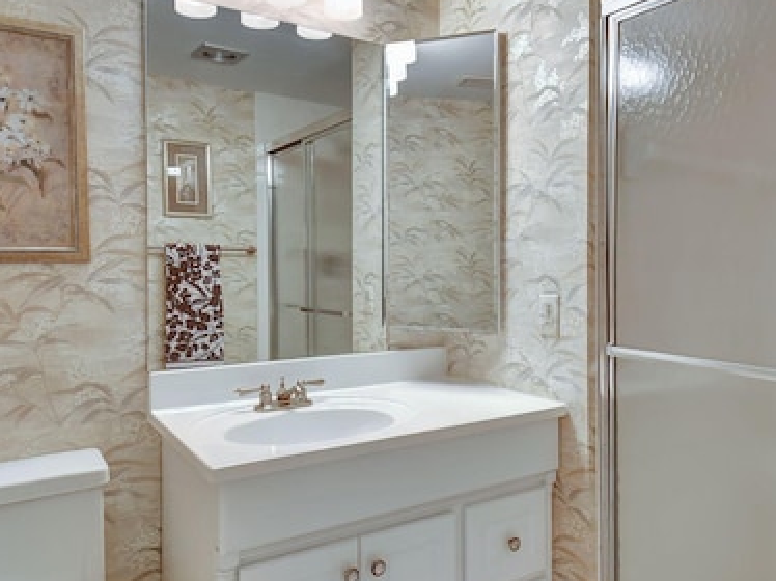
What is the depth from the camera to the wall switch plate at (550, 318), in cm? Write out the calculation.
Edge pixels: (549, 291), (551, 339)
Real span across the line of sight ≈ 13.6 cm
Span in the image = √((551 - 549)² + (339 - 291)²) = 48 px
Focal length ≈ 660 px
Depth = focal length × real span / span in the image = 660 × 13.6 / 48 = 187.0 cm
